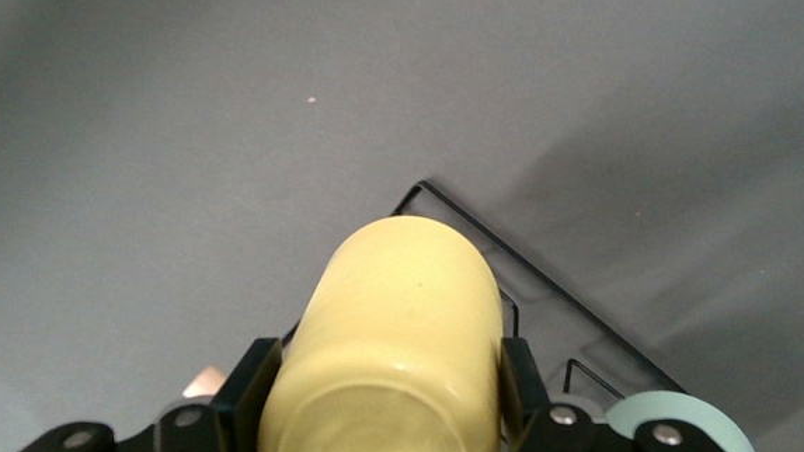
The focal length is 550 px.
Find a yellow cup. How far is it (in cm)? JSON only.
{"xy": [380, 414], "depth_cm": 11.4}
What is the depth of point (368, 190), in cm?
35.1
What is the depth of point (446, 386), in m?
0.11
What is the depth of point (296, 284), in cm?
37.2
